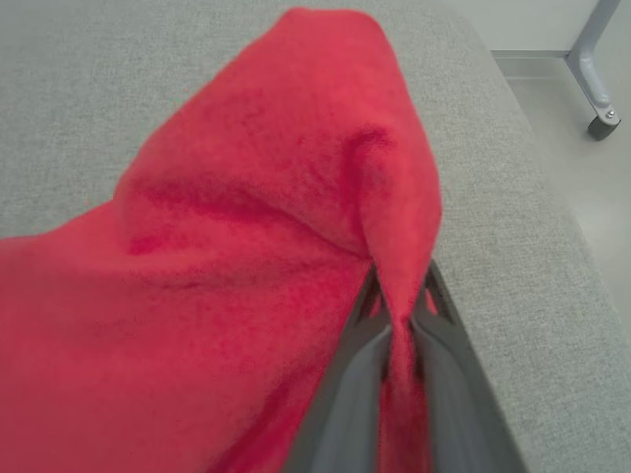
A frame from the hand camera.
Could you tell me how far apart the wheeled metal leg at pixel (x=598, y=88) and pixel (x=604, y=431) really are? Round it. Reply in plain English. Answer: roughly 82 cm
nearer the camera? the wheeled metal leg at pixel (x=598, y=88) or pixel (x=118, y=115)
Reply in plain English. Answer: Pixel (x=118, y=115) is nearer.
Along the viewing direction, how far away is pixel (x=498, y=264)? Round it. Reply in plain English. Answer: The depth is 21 cm.
